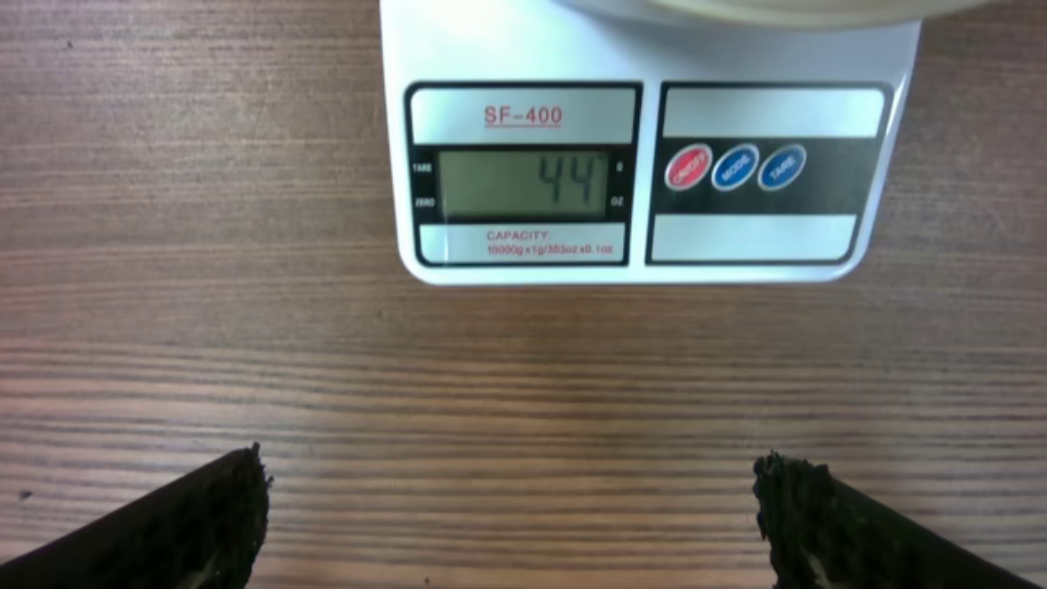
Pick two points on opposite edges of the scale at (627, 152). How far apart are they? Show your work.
Actual size ≈ 15.1 cm
Edge pixels: (390, 142), (894, 142)
Apparent size = 894 − 390 = 504 px
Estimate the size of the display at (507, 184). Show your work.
Actual size ≈ 5.0 cm
Edge pixels: (440, 184), (606, 184)
Apparent size = 606 − 440 = 166 px
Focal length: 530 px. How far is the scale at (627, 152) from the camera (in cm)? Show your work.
Depth = focal length × actual size ÷ apparent size = 530 × 15.1 ÷ 504 = 15.9 cm
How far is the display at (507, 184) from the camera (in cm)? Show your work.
Depth = focal length × actual size ÷ apparent size = 530 × 5.0 ÷ 166 = 16.0 cm
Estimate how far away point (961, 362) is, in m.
0.20
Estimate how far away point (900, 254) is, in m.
0.19
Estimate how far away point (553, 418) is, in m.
0.20
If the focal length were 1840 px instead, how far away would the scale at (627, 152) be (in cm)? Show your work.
Depth = focal length × actual size ÷ apparent size = 1840 × 15.1 ÷ 504 = 55.1 cm
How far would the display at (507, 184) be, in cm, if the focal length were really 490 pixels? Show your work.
Depth = focal length × actual size ÷ apparent size = 490 × 5.0 ÷ 166 = 14.8 cm
